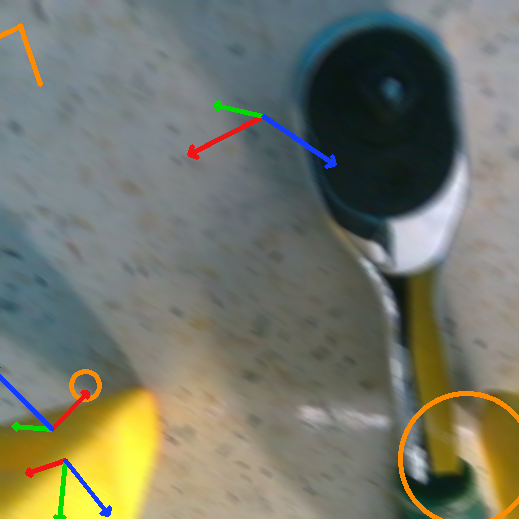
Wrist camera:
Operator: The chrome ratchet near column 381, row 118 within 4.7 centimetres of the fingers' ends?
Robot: nope
